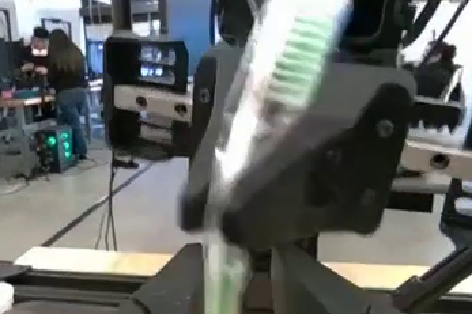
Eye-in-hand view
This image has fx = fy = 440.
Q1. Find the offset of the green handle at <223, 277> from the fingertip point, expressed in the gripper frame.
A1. left: 0.1 in; down: 0.4 in; forward: 0.2 in

